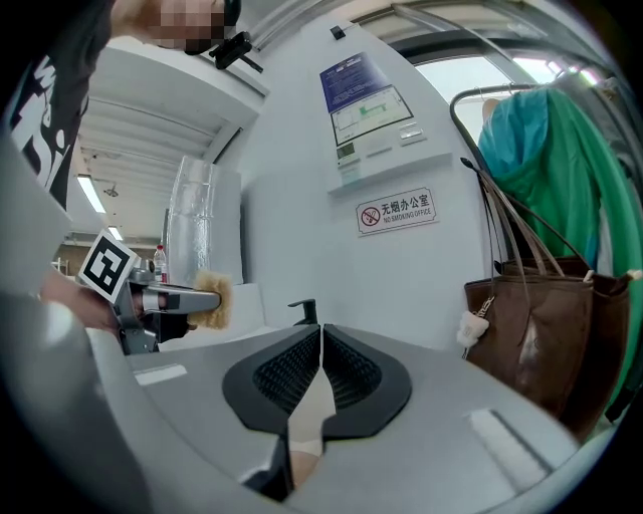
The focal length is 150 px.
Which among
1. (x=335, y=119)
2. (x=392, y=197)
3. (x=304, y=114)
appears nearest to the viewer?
(x=392, y=197)

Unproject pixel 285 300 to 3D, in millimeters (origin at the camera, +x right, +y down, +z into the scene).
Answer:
(-161, 227, 662)

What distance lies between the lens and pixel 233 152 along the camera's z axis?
44.97 inches

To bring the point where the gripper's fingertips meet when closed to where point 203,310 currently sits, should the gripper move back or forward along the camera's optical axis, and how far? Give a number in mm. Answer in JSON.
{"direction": "forward", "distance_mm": 66}

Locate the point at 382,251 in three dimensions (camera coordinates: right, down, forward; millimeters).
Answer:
(193, 1, 459)

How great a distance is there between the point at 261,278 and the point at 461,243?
2.753 ft

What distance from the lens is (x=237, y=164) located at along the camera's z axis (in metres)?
1.048

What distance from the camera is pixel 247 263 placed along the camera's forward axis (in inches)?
33.02

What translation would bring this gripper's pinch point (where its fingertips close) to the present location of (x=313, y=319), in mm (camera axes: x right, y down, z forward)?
(-16, 171, 361)

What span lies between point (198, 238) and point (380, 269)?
781mm

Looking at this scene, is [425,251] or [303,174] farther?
[303,174]

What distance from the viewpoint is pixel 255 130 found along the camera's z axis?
3.152ft

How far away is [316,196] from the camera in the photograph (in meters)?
0.601

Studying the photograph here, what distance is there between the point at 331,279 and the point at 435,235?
372mm

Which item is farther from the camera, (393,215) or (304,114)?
(304,114)

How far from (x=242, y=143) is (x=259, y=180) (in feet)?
2.074

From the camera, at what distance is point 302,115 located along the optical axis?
0.679 metres

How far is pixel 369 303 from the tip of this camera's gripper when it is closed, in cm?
41.4

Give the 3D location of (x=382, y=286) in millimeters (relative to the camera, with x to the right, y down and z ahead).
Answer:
(192, 112, 450)

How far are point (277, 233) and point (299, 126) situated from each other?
596 mm

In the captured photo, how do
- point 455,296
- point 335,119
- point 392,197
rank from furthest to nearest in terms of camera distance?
point 335,119
point 392,197
point 455,296

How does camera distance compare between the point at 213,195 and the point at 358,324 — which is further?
the point at 213,195

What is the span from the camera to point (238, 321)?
619mm

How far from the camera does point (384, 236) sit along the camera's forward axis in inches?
18.01

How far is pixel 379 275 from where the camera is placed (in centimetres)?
45.8

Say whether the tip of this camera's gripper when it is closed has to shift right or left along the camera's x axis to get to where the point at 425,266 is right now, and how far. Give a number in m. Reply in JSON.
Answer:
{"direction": "right", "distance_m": 0.307}

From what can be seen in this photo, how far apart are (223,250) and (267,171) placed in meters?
0.510
